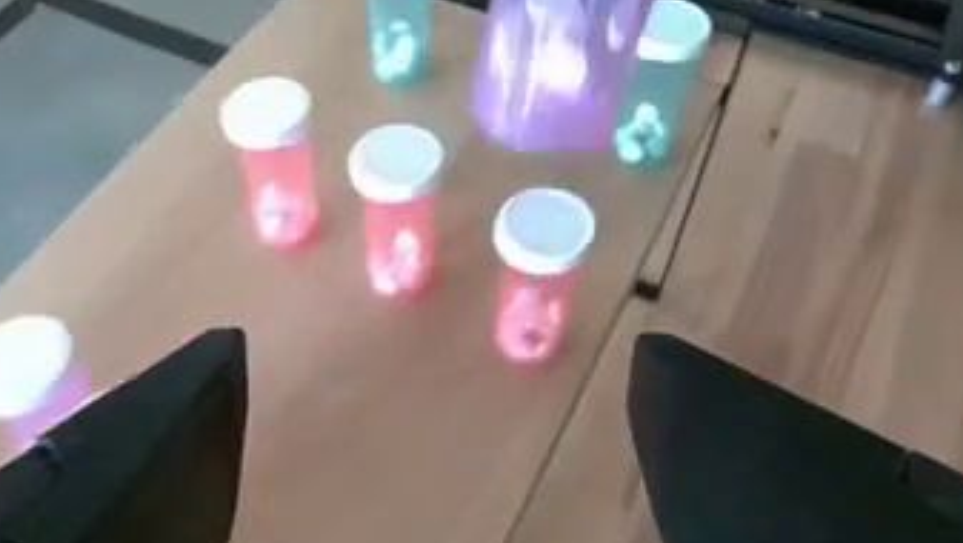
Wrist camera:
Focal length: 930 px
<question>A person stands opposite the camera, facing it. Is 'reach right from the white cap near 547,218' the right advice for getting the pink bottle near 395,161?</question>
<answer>Yes</answer>
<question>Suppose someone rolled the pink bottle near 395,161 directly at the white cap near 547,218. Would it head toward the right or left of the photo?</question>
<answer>Right</answer>
